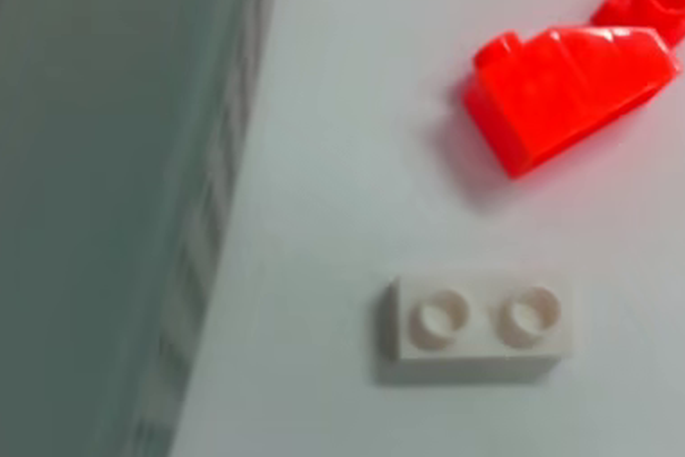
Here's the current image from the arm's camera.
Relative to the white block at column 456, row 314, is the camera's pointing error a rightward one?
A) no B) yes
A) no
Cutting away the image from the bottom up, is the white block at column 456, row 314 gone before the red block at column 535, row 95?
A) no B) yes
B) yes
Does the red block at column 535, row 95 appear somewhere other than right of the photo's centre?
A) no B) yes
A) no
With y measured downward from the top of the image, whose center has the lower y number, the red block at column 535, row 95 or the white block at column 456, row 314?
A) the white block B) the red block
B) the red block
